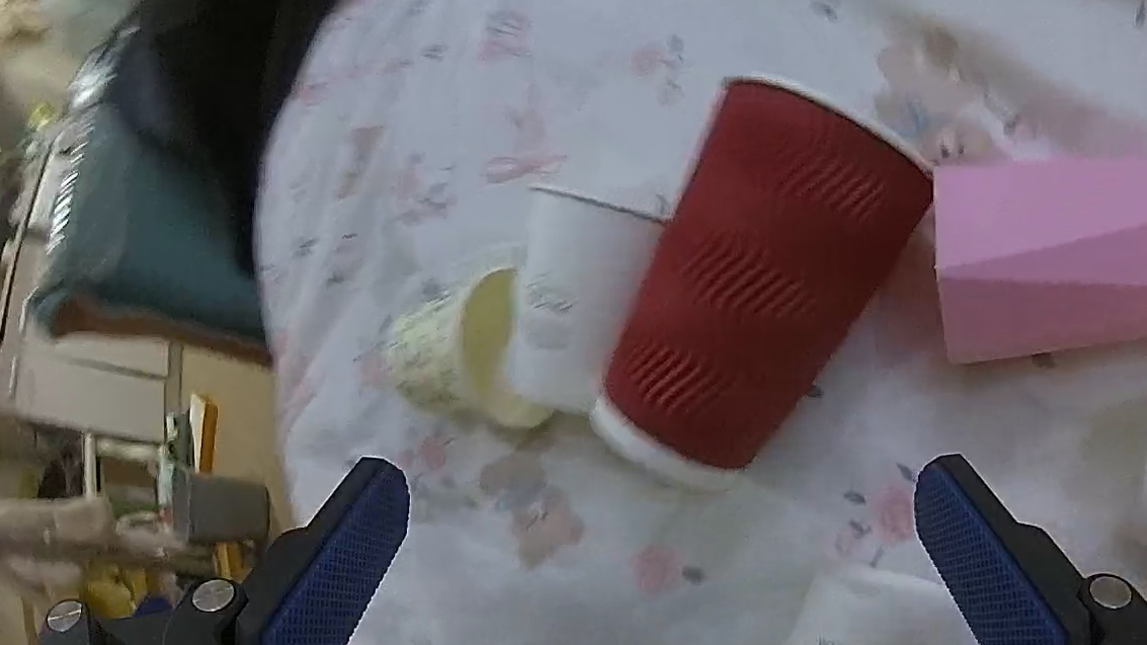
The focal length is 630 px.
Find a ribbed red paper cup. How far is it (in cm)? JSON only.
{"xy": [801, 204], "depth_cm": 18.1}
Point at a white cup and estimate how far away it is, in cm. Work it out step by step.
Pixel: (587, 258)
Edge pixels: (541, 403), (600, 199)
Size in pixels = √((600 - 541)² + (403 - 199)²) = 212 px
Physical size ≈ 8.0 cm
Depth = focal length · physical size / size in pixels = 630 · 8.0 / 212 = 23.8 cm
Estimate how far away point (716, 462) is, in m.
0.202
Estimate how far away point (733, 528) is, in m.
0.231
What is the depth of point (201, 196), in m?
0.433
